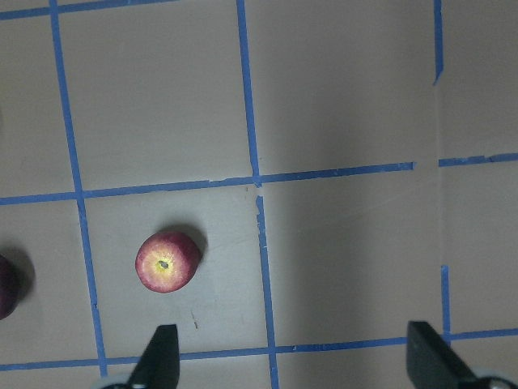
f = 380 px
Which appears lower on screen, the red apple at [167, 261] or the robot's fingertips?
the robot's fingertips
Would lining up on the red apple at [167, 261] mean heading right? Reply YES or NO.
NO
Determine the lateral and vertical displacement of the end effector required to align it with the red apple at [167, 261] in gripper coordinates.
127 mm to the left, 53 mm down
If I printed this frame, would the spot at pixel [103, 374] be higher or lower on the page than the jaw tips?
lower
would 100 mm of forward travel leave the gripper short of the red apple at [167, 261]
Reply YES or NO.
YES
